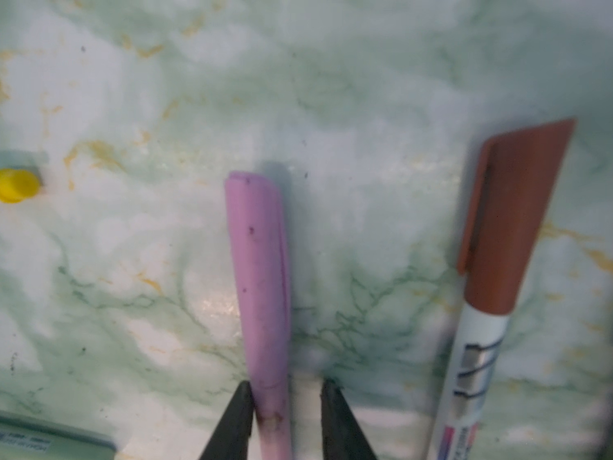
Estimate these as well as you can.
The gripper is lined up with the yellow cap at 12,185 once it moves 8.3 centimeters left and 6.5 centimeters up.
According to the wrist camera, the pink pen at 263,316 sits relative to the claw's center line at 3.6 centimeters up.
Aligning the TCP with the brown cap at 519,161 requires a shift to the right.
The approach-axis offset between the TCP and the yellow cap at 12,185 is 1.8 centimeters.
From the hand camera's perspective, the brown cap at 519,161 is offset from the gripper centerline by 7.6 centimeters up.
